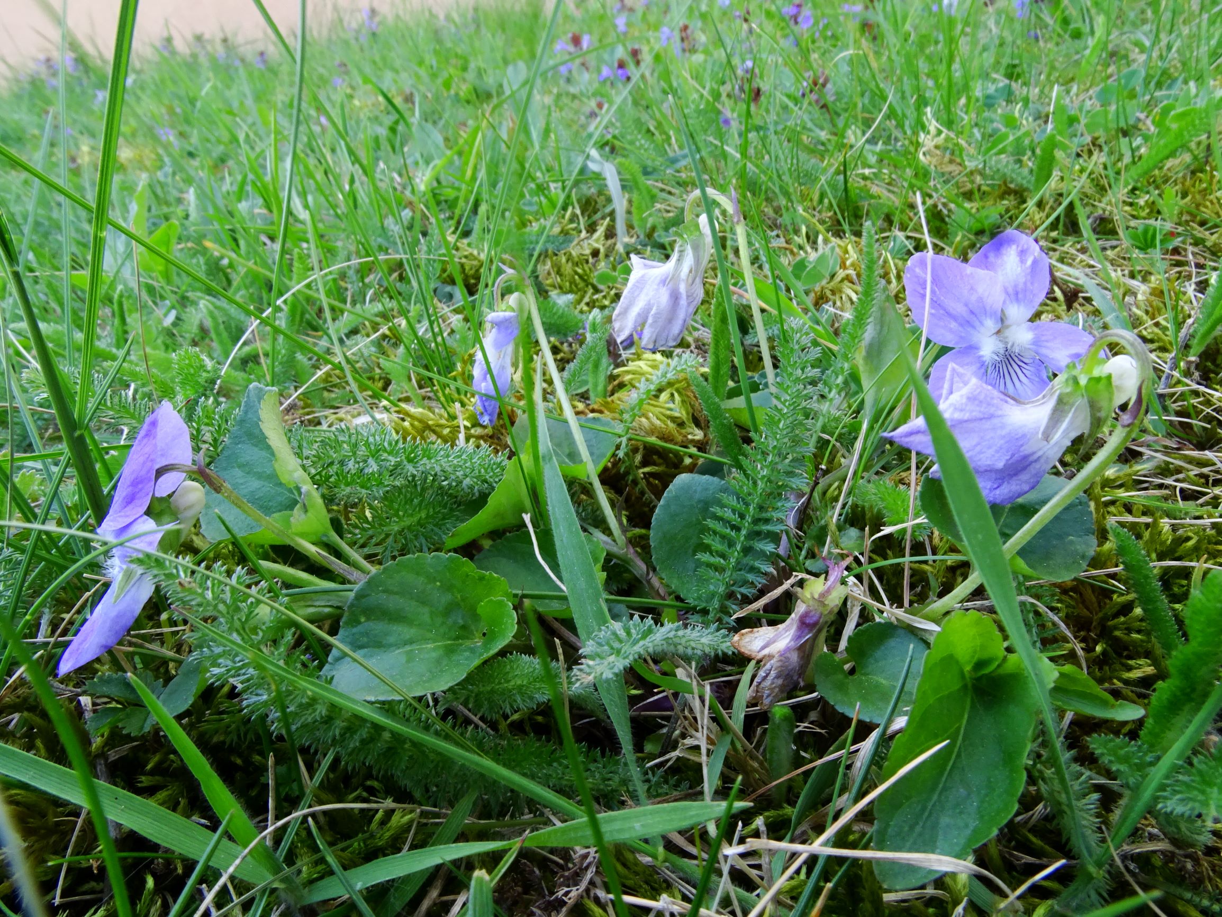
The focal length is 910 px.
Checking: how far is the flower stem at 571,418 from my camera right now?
About 9.3 centimeters.
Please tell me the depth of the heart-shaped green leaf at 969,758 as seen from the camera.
Roughly 7.0 centimeters.
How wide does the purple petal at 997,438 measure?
0.8 centimeters, roughly.
